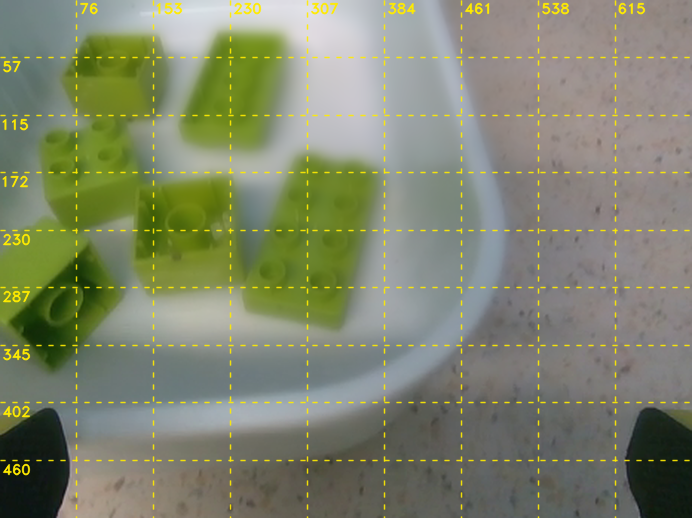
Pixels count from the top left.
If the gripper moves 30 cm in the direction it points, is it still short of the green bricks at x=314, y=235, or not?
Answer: No.
